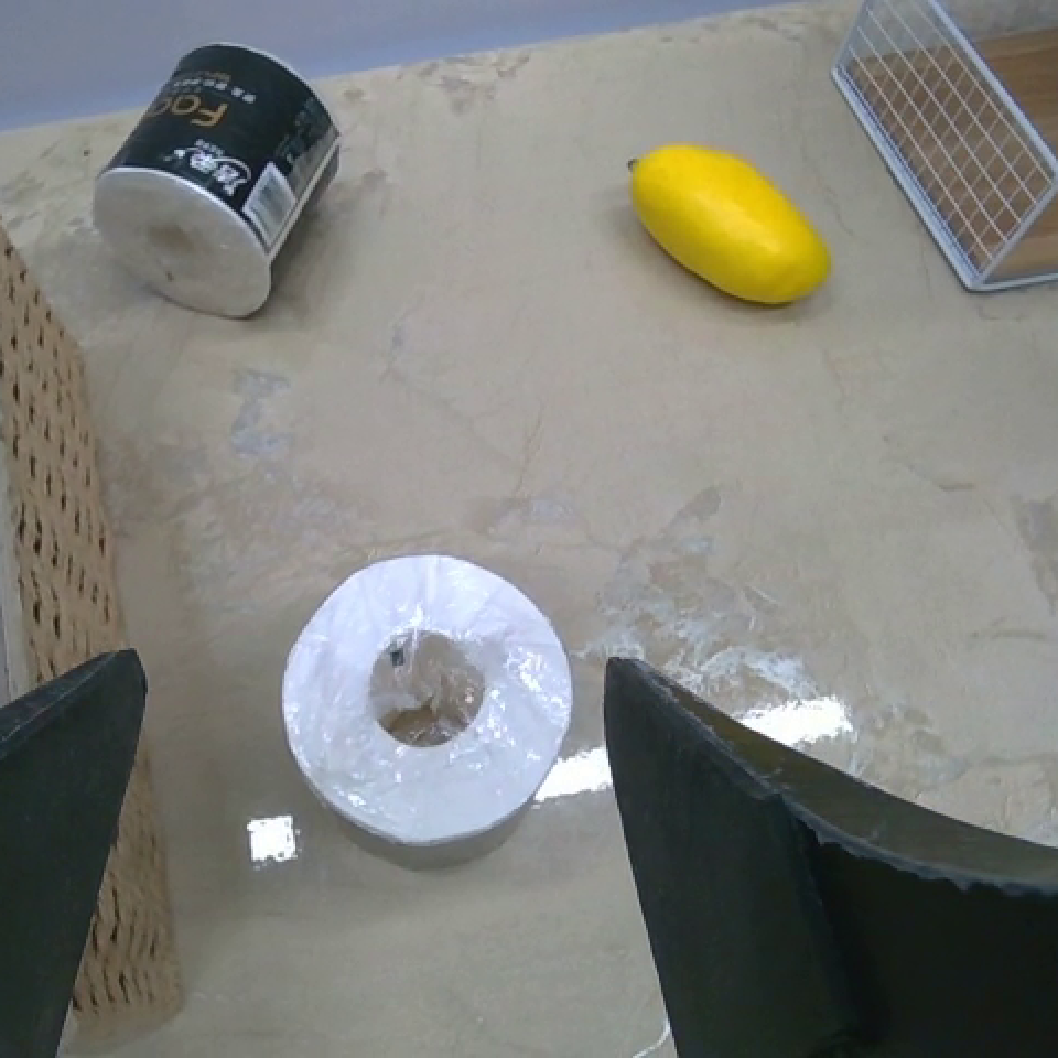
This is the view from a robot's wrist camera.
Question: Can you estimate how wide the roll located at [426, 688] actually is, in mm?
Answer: 95

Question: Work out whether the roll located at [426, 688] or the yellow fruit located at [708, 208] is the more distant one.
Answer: yellow fruit

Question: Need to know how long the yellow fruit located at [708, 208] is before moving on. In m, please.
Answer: 0.11

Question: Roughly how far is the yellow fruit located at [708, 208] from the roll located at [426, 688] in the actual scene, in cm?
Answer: 32

